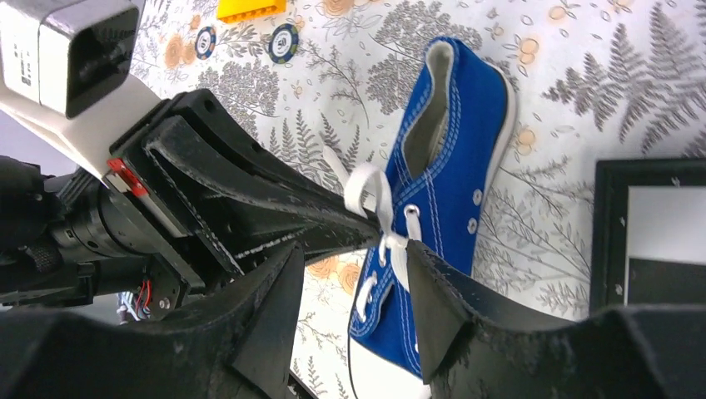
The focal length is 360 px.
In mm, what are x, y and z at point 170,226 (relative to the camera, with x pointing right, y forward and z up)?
(-89, 172, -11)

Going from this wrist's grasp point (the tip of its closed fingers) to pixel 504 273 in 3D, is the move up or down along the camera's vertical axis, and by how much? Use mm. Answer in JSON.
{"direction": "down", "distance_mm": 28}

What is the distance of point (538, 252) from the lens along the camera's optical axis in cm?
22.6

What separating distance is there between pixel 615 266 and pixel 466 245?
7.6 cm

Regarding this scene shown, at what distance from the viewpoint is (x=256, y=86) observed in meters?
0.383

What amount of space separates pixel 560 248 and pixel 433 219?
0.277ft

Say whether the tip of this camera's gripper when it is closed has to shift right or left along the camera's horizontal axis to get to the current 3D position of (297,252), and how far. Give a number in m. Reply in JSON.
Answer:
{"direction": "left", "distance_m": 0.021}

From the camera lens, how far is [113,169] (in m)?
0.149

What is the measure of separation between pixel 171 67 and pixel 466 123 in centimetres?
44.3

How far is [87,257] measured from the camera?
212 millimetres

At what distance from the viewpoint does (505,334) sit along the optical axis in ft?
0.165

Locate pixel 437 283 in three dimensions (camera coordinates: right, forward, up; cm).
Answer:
(2.2, 9.6, -2.1)

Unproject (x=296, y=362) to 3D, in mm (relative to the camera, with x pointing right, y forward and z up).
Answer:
(-56, 335, -149)

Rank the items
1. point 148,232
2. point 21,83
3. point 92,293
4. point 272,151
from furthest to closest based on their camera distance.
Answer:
point 92,293, point 272,151, point 148,232, point 21,83

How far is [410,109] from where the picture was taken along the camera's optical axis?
21.7cm

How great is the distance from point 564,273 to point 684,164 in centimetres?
8.3

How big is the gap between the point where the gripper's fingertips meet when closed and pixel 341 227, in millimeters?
45

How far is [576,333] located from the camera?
39 mm

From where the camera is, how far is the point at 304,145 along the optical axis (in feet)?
1.119

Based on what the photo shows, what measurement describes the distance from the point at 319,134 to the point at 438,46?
0.167 m

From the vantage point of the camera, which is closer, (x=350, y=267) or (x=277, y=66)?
(x=350, y=267)

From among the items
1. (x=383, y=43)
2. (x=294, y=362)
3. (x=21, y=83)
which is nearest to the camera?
(x=21, y=83)

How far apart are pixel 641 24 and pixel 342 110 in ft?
0.687

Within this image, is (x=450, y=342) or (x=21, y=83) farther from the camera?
(x=21, y=83)

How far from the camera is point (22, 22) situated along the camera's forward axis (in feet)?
0.384

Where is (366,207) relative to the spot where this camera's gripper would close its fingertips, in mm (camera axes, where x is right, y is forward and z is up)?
(7, 62, 16)
